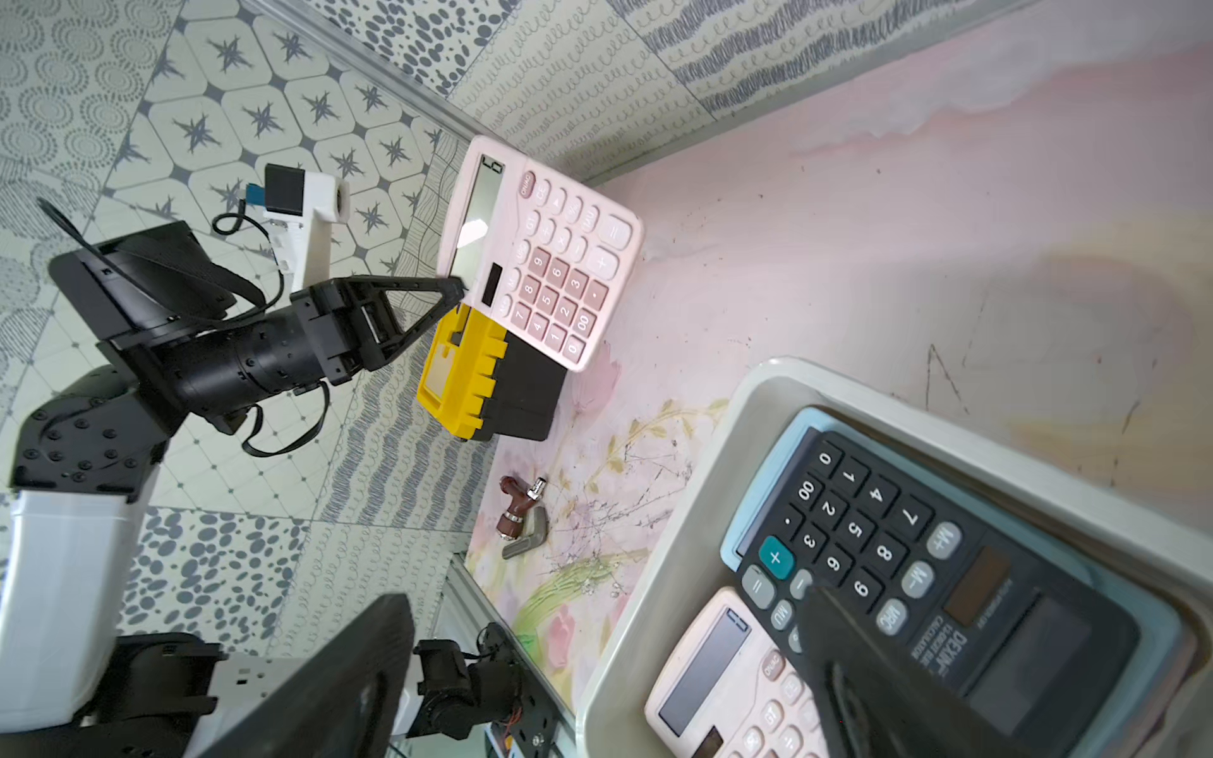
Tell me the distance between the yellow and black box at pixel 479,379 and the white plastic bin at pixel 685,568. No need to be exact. ~389 mm.
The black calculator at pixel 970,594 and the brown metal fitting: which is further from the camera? The brown metal fitting.
